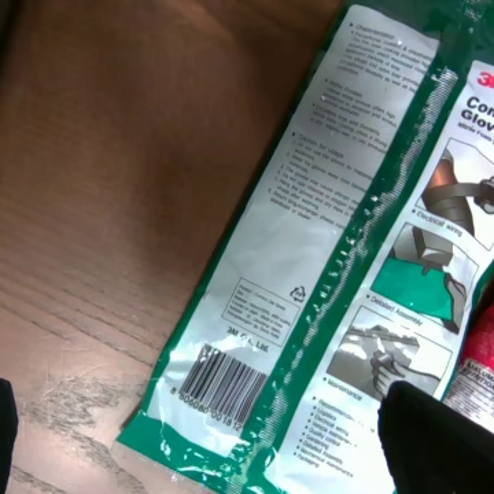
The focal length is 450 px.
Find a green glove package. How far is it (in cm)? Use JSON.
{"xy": [446, 95], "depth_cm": 22.1}
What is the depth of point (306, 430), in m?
0.221
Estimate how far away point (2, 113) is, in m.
0.231
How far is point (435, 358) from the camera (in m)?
0.219
